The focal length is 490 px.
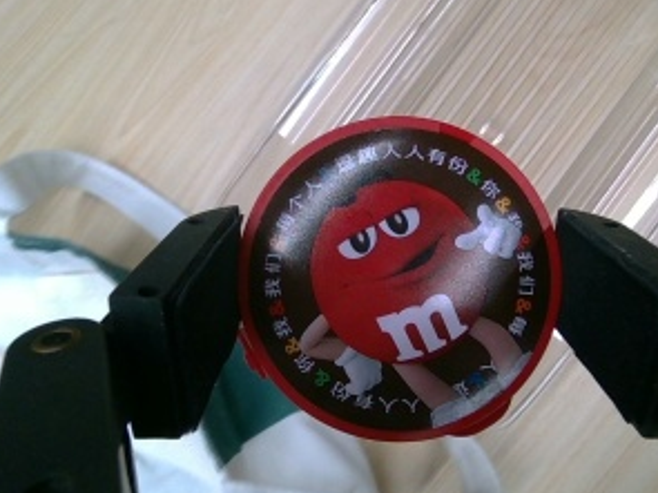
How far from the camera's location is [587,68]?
0.27m

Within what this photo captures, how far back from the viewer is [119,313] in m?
0.07

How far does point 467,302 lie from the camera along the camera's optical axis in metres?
0.09

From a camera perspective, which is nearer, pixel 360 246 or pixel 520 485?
pixel 360 246

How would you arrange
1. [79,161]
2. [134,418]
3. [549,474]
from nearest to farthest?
[134,418], [549,474], [79,161]

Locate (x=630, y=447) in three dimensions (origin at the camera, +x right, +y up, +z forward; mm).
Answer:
(169, -113, 259)

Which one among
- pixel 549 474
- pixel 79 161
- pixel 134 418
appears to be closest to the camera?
pixel 134 418

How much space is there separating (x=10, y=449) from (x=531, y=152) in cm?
27.8

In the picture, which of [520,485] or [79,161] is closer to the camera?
[520,485]

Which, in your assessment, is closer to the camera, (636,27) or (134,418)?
(134,418)

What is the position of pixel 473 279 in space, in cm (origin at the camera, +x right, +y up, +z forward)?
(2.6, -0.6, 8.5)

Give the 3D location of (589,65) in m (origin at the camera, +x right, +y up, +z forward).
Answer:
(0.153, 0.106, 0.270)

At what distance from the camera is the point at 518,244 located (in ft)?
0.28

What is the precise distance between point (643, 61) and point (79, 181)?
0.34 meters

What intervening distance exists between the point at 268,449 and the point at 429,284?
203 mm

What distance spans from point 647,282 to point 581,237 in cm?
1.9

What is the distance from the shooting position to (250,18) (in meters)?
0.30

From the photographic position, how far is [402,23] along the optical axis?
28.7cm

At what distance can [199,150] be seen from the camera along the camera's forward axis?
303mm

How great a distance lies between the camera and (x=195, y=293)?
77 mm

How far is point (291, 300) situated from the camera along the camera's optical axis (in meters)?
0.09

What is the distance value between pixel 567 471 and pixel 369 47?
0.27 metres

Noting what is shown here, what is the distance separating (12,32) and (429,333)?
0.36m
